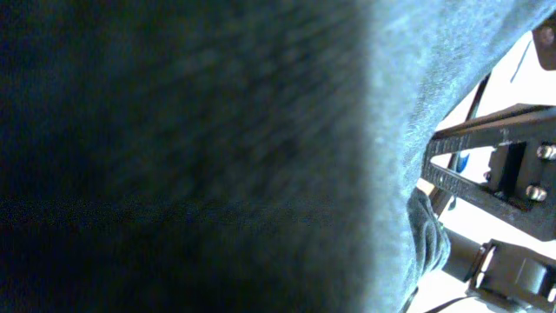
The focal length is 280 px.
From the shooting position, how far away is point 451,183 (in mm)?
157

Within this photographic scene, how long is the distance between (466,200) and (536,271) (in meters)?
0.274

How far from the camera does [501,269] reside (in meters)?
0.335

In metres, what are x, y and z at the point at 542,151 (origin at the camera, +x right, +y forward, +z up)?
(0.128, 0.136, 0.003)

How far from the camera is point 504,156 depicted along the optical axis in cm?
15.6

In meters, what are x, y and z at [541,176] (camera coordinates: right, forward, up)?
(0.130, 0.138, -0.010)

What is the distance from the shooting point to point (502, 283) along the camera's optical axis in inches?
12.84

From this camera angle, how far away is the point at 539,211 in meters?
0.137

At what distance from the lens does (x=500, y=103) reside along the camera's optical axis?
467mm

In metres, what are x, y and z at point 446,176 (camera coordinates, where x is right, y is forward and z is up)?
(0.095, 0.158, -0.011)

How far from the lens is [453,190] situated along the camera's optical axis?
15.8 cm

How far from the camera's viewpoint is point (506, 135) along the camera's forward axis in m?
0.139

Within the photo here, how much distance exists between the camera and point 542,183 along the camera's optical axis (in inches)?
5.43

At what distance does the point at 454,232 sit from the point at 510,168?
27.5 cm
